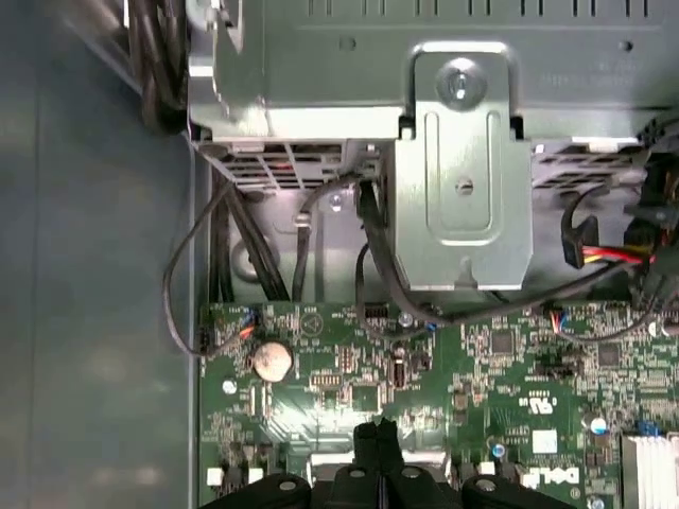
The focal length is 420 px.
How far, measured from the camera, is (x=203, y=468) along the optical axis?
8.72 inches

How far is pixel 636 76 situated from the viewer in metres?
0.15

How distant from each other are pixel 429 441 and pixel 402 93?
0.17 m

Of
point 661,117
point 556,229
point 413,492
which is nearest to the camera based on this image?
point 413,492

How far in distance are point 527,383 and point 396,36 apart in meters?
0.18

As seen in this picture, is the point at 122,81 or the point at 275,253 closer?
the point at 122,81

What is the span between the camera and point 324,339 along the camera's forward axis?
0.23m

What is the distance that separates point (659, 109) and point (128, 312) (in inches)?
8.25

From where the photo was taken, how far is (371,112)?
150 mm

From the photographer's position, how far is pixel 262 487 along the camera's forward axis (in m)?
0.11

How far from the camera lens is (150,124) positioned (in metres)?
0.16

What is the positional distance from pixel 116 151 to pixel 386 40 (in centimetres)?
10.4

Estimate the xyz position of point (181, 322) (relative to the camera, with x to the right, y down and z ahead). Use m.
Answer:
(-0.077, 0.031, 0.207)

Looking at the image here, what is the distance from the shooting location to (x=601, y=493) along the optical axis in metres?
0.22

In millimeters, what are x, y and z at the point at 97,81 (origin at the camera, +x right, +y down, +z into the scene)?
(-80, -60, 138)

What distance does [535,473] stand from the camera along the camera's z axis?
0.731ft

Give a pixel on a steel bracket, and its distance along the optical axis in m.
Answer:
[464,180], 0.147 m

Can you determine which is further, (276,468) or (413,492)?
(276,468)
